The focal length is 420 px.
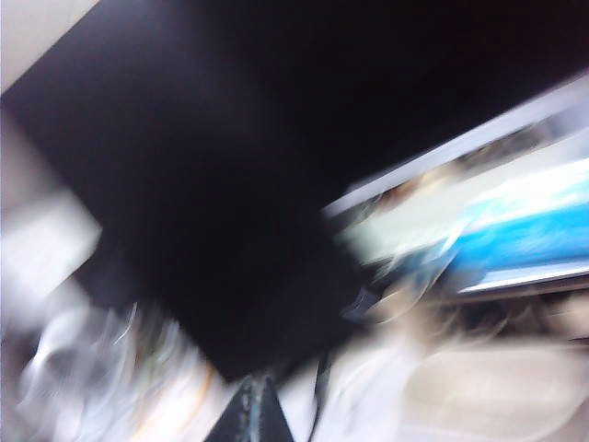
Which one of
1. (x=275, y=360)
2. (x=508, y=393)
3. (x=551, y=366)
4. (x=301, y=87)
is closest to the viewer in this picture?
(x=551, y=366)

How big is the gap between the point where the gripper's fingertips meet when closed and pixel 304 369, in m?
0.715

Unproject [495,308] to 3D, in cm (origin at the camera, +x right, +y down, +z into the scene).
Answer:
(20.3, 9.2, 43.7)

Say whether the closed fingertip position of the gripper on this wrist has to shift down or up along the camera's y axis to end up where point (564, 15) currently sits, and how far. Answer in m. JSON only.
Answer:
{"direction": "up", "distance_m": 0.203}

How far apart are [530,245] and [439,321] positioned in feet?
0.478

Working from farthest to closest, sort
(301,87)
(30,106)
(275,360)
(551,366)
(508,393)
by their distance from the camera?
(275,360) → (30,106) → (301,87) → (508,393) → (551,366)

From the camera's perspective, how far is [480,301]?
44.4 cm

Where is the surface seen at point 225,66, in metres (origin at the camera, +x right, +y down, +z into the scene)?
(-0.094, -0.195, 0.534)

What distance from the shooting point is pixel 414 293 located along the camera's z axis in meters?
0.564

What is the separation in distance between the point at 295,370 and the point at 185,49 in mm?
506

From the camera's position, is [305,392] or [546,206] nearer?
[546,206]

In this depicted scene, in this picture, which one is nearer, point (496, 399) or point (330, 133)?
point (496, 399)

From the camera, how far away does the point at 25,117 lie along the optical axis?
1.971 ft

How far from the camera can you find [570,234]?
0.370 m

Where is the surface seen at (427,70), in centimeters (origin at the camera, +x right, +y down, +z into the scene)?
(13.1, -15.3, 43.1)

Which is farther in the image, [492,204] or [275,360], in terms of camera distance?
[275,360]

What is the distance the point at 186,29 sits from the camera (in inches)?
20.60

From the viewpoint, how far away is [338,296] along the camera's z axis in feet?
2.090

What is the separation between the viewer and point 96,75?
56.3cm

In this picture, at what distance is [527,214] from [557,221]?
0.037 m

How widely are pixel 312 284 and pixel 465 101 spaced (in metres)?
0.340

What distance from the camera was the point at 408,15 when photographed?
1.366ft

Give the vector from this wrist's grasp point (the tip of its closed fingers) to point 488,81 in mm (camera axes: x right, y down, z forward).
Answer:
(188, -169, 304)

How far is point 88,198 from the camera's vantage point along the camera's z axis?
25.04 inches

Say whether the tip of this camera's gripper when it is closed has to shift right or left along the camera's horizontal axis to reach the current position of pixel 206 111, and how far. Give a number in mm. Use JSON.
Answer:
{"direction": "left", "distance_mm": 116}

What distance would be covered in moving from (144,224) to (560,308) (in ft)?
1.792

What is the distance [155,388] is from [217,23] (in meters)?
0.623
